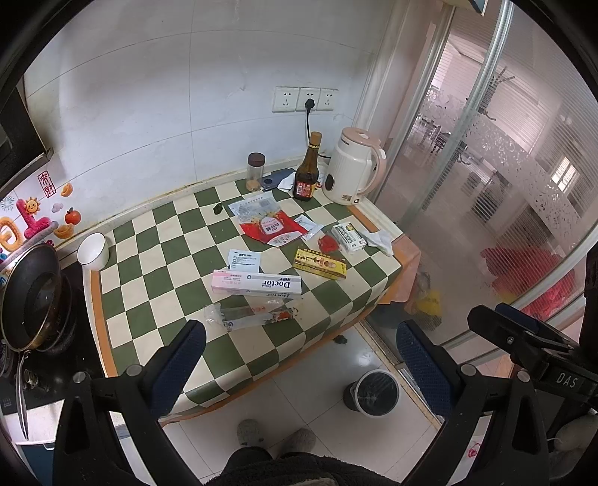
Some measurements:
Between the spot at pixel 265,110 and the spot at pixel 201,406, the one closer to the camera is the spot at pixel 201,406.
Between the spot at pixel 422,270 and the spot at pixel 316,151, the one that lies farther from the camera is the spot at pixel 422,270.
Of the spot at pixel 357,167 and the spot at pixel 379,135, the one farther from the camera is the spot at pixel 379,135.
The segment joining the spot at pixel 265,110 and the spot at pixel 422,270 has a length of 84.9 cm.
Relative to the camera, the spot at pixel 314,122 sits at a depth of 73.9 cm.
